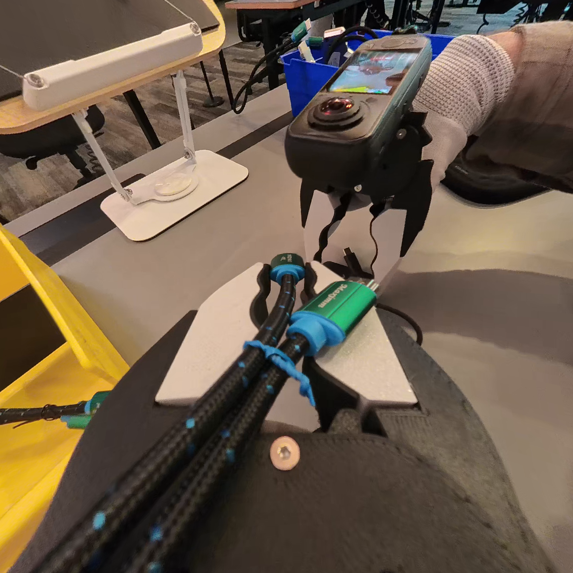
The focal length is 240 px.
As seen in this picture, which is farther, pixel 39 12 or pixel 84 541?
pixel 39 12

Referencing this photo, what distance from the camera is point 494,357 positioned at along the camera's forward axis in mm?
211

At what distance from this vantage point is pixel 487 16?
3.187m

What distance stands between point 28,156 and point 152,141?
2.433 feet

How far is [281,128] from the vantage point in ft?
1.689

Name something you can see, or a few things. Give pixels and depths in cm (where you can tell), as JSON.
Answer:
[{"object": "white stand", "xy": [173, 198], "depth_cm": 39.0}, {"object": "yellow bin", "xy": [46, 310]}, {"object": "blue bin", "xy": [303, 77], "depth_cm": 44.6}, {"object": "black braided hdmi cable", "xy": [279, 307]}]

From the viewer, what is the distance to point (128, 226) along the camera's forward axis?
1.209 feet

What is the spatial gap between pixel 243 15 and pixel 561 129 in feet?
10.418

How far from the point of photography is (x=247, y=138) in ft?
1.654

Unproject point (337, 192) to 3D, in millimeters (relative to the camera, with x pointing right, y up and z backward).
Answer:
(44, 82, -210)

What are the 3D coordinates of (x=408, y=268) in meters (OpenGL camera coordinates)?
(0.140, 0.021, -0.275)

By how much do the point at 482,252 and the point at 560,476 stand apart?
207 mm

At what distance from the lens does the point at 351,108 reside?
0.334 feet

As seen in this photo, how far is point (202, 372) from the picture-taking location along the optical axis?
69 millimetres

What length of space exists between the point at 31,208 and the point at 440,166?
2.686 m

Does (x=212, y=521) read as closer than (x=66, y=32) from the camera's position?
Yes

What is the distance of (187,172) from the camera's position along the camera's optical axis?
1.427ft

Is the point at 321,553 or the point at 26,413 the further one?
the point at 26,413
